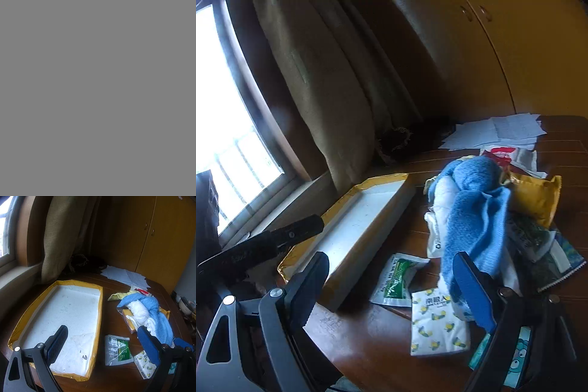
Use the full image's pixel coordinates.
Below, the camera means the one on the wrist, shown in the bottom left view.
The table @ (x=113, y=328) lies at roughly 22.4 cm from the camera.
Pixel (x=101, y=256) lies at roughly 70.4 cm from the camera.
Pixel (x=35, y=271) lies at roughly 28.9 cm from the camera.
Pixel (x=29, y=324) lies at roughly 18.1 cm from the camera.
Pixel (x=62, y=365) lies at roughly 13.0 cm from the camera.
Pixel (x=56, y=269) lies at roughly 33.2 cm from the camera.
